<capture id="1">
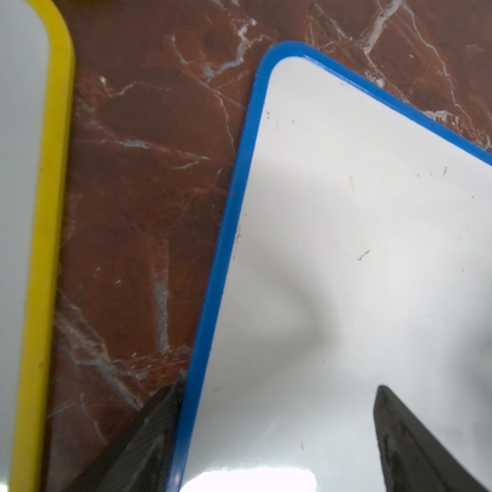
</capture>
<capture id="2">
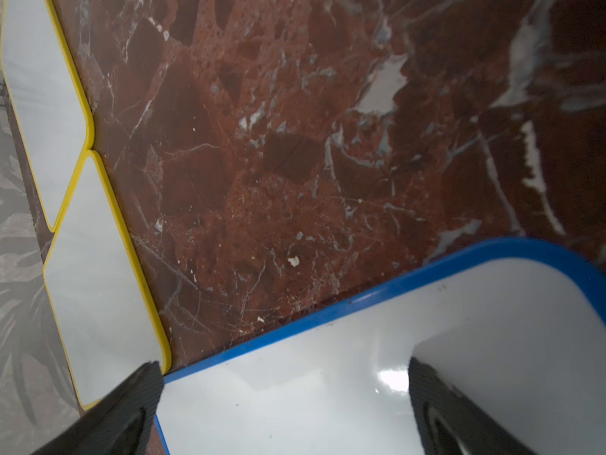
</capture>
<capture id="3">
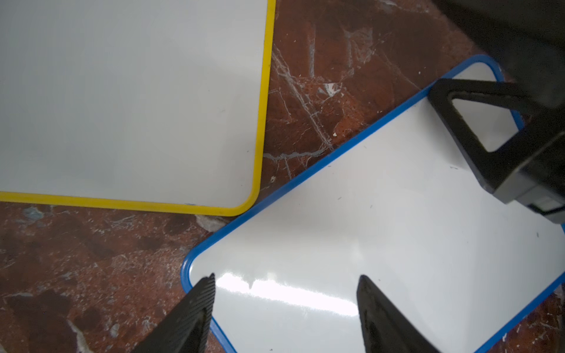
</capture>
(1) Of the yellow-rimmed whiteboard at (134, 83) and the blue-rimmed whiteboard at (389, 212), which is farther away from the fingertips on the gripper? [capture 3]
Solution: The yellow-rimmed whiteboard.
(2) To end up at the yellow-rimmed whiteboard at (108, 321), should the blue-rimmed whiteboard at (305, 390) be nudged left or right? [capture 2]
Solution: Left.
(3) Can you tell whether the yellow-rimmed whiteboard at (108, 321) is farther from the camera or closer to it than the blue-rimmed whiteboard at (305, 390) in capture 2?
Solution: Farther.
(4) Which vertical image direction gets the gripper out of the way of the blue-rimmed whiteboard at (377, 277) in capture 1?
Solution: Down.
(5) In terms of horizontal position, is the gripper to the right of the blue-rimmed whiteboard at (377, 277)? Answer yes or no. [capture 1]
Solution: No.
